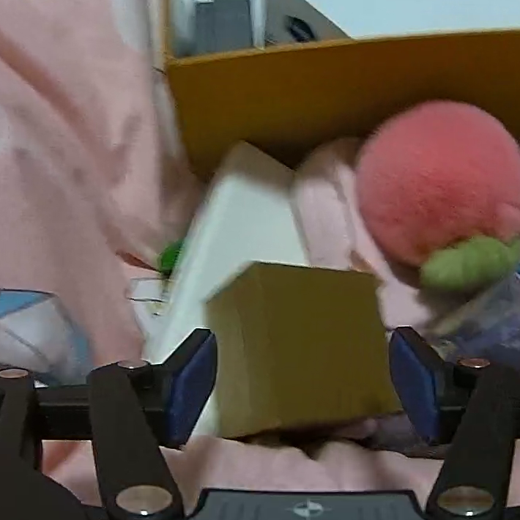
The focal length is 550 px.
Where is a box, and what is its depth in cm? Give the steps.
Location: (302, 335)
Edge pixels: (289, 265), (309, 428)
Size in the image = sqrt((309 - 289)^2 + (428 - 265)^2) = 164 px
Actual size ≈ 6.0 cm
Depth = focal length * actual size / size in the image = 550 * 6.0 / 164 = 20.1 cm
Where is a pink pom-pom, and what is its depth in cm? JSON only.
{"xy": [440, 173], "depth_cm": 23.3}
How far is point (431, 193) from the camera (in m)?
0.232
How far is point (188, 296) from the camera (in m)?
0.226
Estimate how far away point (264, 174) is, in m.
0.284
